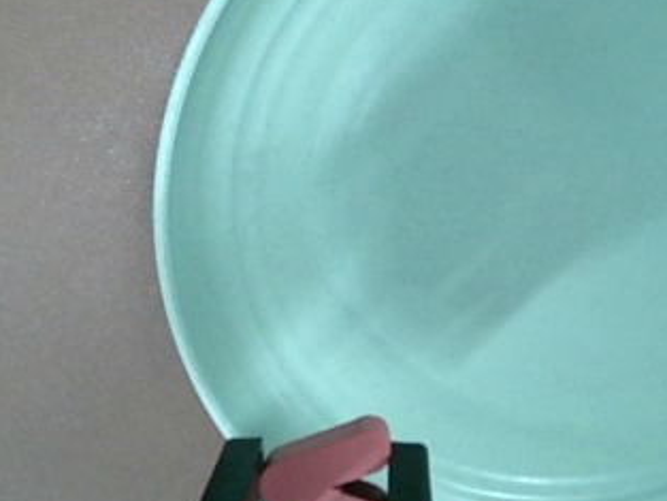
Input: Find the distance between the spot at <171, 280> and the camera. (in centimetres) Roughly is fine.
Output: 19 centimetres
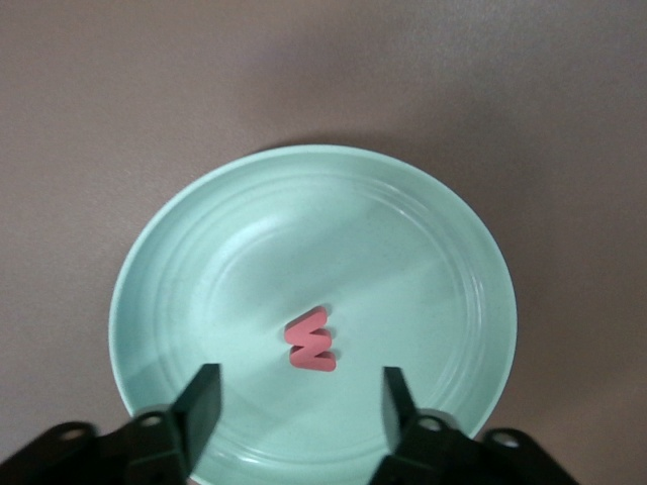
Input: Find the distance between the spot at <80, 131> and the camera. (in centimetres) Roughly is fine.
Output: 18 centimetres
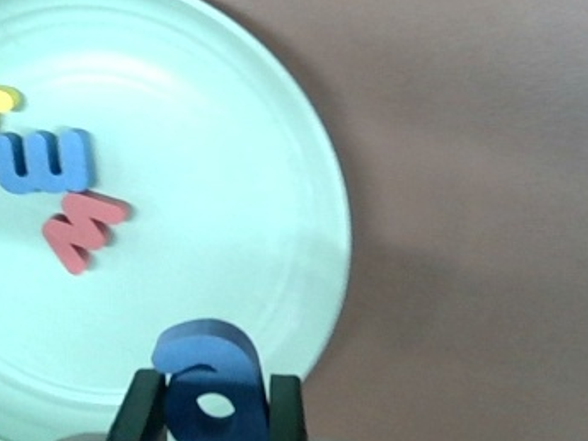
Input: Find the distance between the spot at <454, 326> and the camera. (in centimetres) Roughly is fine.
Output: 28 centimetres
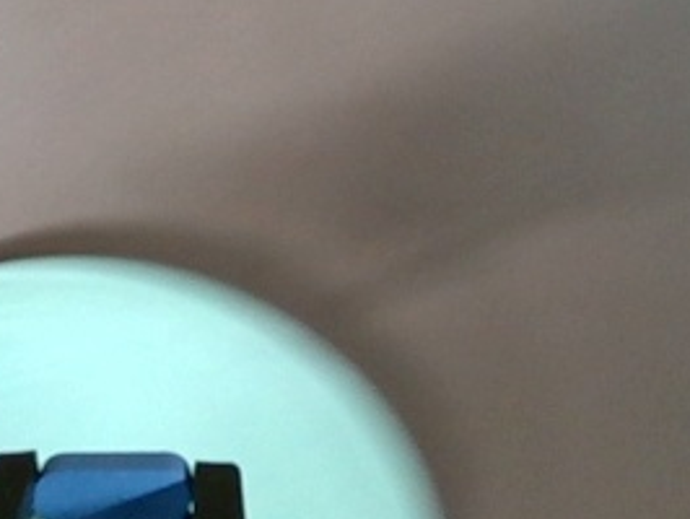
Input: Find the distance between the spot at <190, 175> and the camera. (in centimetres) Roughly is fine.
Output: 27 centimetres
